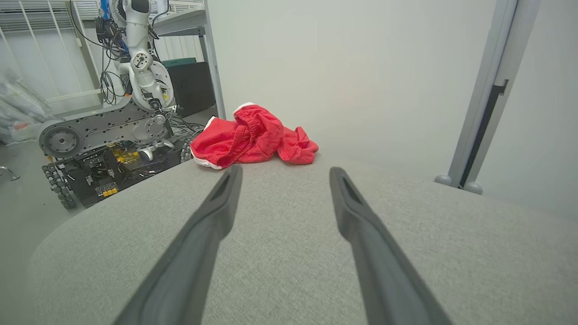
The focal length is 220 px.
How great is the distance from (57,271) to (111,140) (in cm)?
95.7

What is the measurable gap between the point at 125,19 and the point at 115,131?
0.483 metres

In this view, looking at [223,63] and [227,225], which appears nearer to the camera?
[227,225]

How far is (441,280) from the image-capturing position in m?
0.202

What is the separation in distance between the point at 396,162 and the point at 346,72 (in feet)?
1.040

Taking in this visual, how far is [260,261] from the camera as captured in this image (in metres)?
0.237

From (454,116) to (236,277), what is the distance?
0.606 metres

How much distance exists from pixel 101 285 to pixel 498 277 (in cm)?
40.9

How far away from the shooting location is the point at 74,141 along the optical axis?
895 mm

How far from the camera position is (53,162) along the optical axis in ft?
2.763

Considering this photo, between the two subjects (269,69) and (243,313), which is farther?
(269,69)

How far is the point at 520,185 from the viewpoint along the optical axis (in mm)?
497

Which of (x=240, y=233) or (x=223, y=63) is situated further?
(x=223, y=63)

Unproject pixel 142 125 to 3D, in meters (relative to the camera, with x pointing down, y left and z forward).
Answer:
(-0.173, 0.729, 1.094)

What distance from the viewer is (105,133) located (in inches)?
38.71

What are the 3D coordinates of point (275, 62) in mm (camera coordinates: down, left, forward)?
(-368, 48, 836)

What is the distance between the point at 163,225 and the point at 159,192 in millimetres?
102

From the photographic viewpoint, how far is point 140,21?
0.849 metres

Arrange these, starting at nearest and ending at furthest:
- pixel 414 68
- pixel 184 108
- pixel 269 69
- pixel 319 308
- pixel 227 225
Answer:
pixel 227 225, pixel 319 308, pixel 414 68, pixel 269 69, pixel 184 108

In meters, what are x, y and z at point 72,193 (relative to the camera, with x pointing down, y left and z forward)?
(0.147, 0.923, 0.910)

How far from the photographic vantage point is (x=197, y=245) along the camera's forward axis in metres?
0.067

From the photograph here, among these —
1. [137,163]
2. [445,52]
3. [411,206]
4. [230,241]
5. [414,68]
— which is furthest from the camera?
[137,163]

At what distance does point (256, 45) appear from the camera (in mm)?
865
